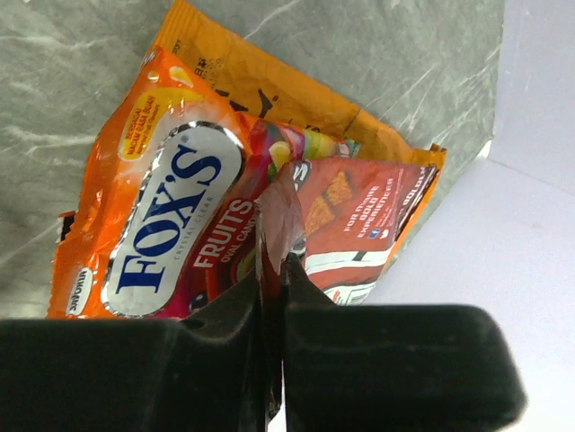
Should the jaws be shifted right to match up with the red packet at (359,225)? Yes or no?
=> yes
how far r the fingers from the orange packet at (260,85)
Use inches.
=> 3.3 in
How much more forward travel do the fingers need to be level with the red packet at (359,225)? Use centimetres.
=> 5.4 cm
